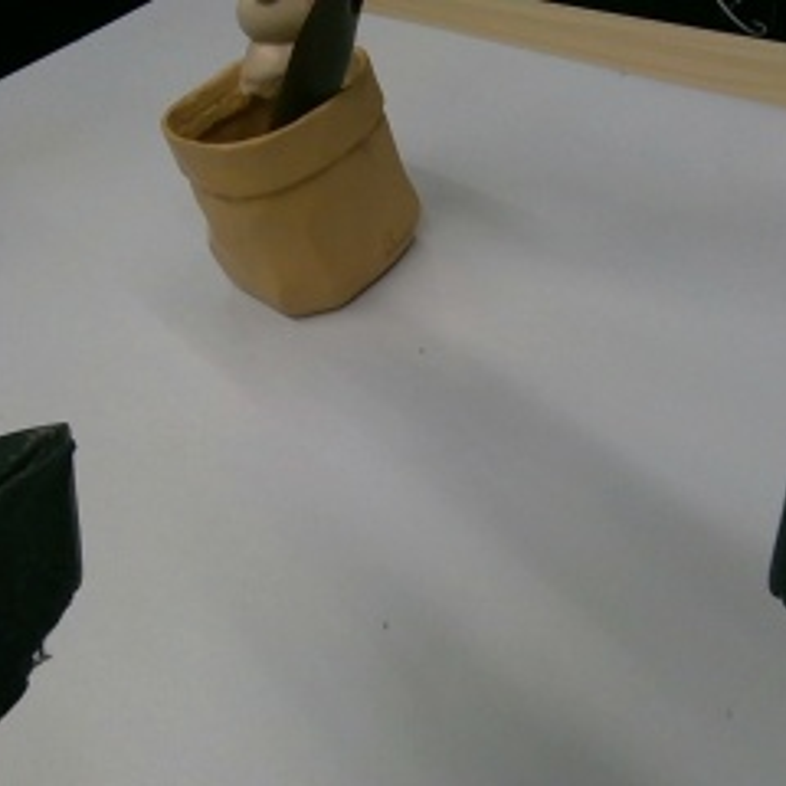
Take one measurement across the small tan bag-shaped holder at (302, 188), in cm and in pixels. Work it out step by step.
Real size ≈ 7.4 cm
Edge pixels: (205, 215), (396, 144)
Apparent size = √((396 − 205)² + (215 − 144)²) = 204 px
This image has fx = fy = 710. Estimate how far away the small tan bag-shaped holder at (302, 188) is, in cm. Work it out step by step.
Distance = focal length × real size / apparent size = 710 × 7.4 / 204 = 25.8 cm
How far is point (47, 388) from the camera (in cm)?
28.7
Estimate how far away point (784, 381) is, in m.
0.22
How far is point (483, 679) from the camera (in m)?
0.18
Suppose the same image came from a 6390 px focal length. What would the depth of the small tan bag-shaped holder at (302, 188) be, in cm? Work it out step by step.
Distance = focal length × real size / apparent size = 6390 × 7.4 / 204 = 231.8 cm
